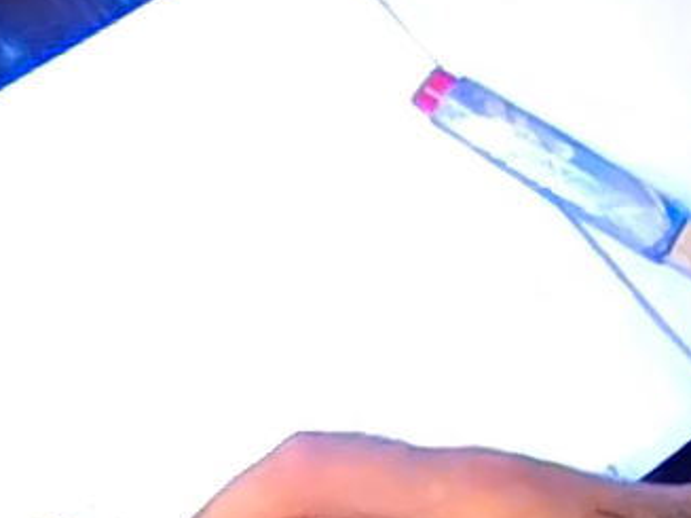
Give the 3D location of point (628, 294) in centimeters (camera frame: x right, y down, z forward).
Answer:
(11.5, 1.4, 51.7)

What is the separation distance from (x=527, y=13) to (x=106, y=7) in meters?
0.21

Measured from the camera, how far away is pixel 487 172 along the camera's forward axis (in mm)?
537

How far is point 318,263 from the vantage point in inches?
21.59

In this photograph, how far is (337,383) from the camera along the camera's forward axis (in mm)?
539

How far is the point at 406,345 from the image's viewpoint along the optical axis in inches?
21.16

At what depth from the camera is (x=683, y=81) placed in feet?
1.80

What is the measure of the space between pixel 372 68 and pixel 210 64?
0.237 feet

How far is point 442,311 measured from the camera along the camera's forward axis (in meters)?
0.54

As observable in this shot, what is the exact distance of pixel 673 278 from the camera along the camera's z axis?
513 mm

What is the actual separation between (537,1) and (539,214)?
0.11m

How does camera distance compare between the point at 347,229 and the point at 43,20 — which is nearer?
the point at 347,229

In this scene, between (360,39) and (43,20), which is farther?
(43,20)

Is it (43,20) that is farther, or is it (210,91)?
(43,20)

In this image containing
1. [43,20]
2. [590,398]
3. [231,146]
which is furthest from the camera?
[43,20]

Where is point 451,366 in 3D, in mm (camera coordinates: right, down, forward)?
(44, 45, 533)

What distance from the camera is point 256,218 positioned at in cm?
55.9

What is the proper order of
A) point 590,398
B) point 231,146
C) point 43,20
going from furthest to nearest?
point 43,20 > point 231,146 > point 590,398

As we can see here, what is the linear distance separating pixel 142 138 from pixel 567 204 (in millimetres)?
186

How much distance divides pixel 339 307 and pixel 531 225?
0.09m

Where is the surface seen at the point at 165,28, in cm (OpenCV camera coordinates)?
(-7.7, -10.1, 58.9)

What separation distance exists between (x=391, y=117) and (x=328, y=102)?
29 millimetres

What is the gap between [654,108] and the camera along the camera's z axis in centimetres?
55.2
